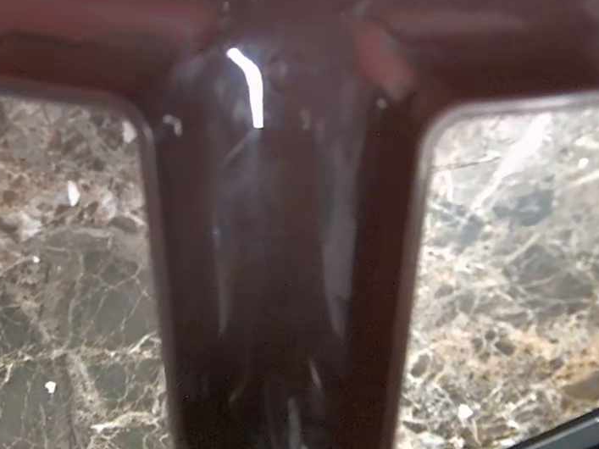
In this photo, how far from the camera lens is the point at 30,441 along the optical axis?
0.673 feet

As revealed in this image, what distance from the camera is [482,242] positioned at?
14.0cm

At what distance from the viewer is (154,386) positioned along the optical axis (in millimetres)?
182

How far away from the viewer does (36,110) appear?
0.14 metres

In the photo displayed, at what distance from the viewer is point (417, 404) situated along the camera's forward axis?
170mm

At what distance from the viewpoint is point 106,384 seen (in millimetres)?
184

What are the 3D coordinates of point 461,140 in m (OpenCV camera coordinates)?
(0.036, -0.018, 0.127)

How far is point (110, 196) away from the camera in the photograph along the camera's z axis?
0.15 metres

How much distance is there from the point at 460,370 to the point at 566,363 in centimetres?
2.7

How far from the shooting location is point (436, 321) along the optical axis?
0.505ft

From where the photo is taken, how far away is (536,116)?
123 mm

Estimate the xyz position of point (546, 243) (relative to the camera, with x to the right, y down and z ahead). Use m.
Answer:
(0.058, 0.004, 0.138)

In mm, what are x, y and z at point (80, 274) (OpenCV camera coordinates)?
(-63, 13, 162)
